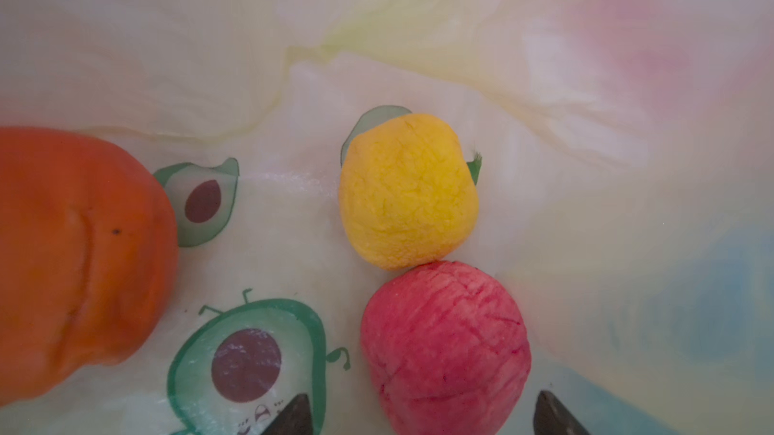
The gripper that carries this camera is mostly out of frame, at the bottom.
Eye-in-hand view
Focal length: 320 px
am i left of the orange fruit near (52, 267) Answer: No
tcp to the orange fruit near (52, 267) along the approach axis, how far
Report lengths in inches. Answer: 0.4
